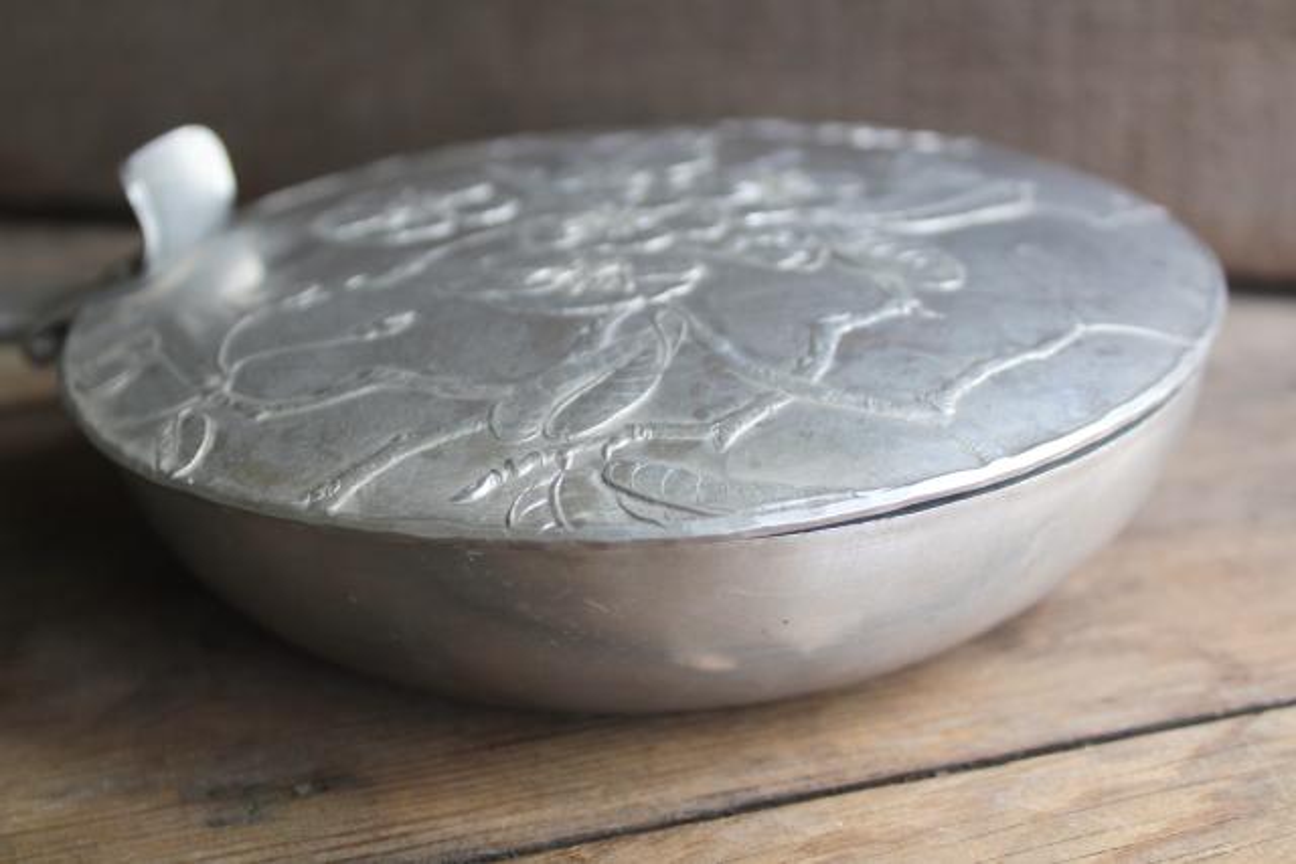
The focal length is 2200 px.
Could you tell me how long the metal lid is in the real world in cm?
Answer:
18.3 cm.
